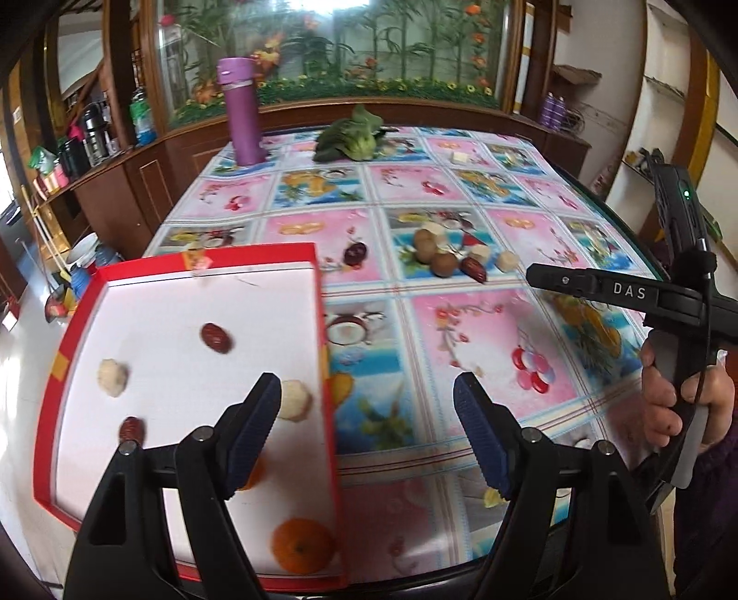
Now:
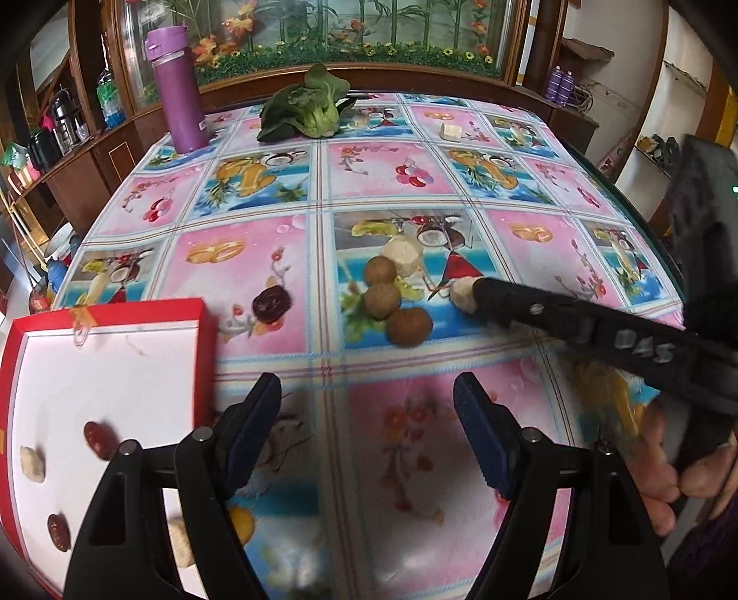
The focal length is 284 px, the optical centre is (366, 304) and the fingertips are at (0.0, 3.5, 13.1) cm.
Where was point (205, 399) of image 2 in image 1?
[319, 306]
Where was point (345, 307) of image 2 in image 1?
[402, 258]
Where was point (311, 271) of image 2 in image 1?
[377, 239]
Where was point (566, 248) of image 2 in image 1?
[545, 232]
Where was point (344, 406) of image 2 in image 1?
[410, 307]
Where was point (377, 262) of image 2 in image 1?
[421, 232]
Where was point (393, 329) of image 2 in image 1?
[434, 266]
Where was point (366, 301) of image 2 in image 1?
[416, 253]
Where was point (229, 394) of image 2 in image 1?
[331, 303]
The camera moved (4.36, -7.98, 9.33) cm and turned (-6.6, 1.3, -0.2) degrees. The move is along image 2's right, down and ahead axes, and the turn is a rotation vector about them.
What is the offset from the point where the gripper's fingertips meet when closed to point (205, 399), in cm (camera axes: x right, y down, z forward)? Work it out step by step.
Match in image 1: (319, 306)
Lens distortion: too large to triangulate
Depth ≈ 12.9 cm
Right of the camera ≈ -8.7 cm
Down from the camera ≈ 5.1 cm
Offset = (right, down, depth) - fingertips = (-8.7, 5.1, 12.9) - (0.0, 3.5, 13.1) = (-8.7, 1.6, -0.2) cm
If I closed now, would that point be between the fingertips? no
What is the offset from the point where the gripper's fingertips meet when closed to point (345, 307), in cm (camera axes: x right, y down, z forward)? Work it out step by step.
Match in image 1: (402, 258)
Lens distortion: small
With the camera's turn undone = (402, 258) rotated by (6.6, -1.3, 0.2) degrees = (397, 224)
Parallax in y = 224 - 307 = -83 px
Pixels from centre = 224 - 304 = -80 px
Depth = (focal length · move down - pixels from centre · move ahead) / parallax = (284 · (-7.98) - (-80) · 9.33) / (-83) = (-2266.32 - (-746.4)) / (-83) = -1519.92 / (-83) = 18.3 cm
Right of the camera = (x - centre x) · depth / focal length = (345 - 366) · 18.3 / 284 = -1.4 cm
Down from the camera = (y - centre y) · depth / focal length = (307 - 304) · 18.3 / 284 = 0.2 cm
Offset = (right, down, depth) - fingertips = (-1.4, 0.2, 18.3) - (0.0, 3.5, 13.1) = (-1.4, -3.3, 5.2) cm
If I closed now, would that point be between the fingertips? no
